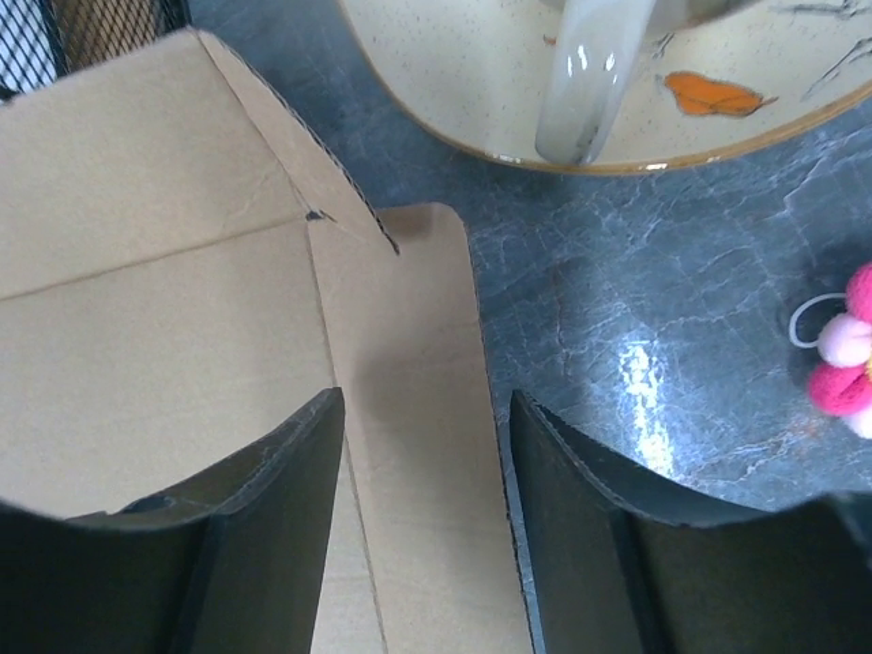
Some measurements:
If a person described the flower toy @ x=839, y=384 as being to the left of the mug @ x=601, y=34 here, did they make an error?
yes
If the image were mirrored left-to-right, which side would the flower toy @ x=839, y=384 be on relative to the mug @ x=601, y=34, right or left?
left
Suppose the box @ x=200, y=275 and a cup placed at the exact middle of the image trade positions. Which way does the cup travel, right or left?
left
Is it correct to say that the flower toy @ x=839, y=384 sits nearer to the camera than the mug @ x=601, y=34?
no
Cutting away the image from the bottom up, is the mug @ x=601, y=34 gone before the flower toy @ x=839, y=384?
no
